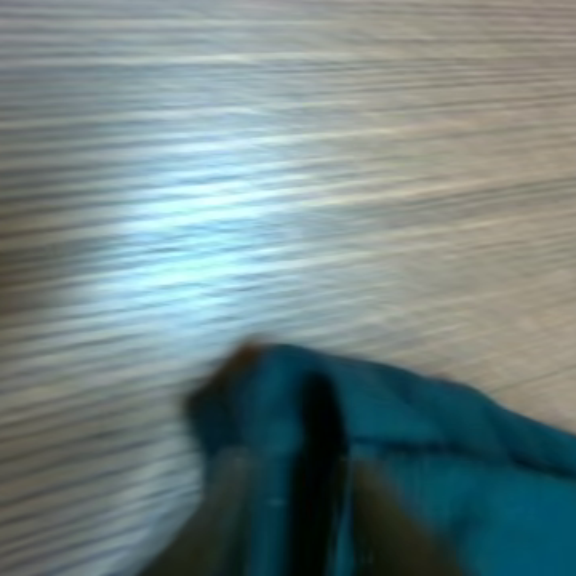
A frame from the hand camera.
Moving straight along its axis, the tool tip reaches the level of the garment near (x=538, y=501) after 0.07 m.
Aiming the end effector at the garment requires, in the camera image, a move down.
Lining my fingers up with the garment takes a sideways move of 0.09 m to the right.
